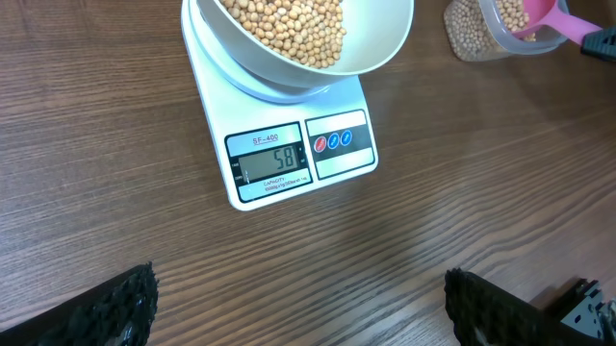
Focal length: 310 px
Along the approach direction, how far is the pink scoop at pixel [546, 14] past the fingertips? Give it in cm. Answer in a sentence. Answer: Along where the gripper points, the separation between its tips and the pink scoop at pixel [546, 14] is 31.9 cm.
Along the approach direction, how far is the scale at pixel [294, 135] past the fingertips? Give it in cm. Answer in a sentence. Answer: Along where the gripper points, the separation between its tips and the scale at pixel [294, 135] is 18.6 cm.
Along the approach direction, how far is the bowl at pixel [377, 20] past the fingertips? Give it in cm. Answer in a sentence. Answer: Along where the gripper points, the separation between its tips and the bowl at pixel [377, 20] is 22.1 cm.
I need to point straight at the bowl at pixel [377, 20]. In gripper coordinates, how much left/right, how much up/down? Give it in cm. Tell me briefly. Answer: Move the gripper 5.8 cm right and 7.3 cm up.
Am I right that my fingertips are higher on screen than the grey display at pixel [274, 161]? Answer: No.
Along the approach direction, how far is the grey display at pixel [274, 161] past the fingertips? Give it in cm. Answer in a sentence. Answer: Along where the gripper points, the separation between its tips and the grey display at pixel [274, 161] is 16.8 cm.
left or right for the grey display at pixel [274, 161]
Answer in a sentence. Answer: The grey display at pixel [274, 161] lies to the gripper's left.
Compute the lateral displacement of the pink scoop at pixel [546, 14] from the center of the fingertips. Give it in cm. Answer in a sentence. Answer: The off-center distance of the pink scoop at pixel [546, 14] from the gripper centerline is 26.5 cm right.
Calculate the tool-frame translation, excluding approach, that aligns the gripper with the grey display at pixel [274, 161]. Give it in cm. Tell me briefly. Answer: Move the gripper 2.8 cm left and 3.4 cm down.
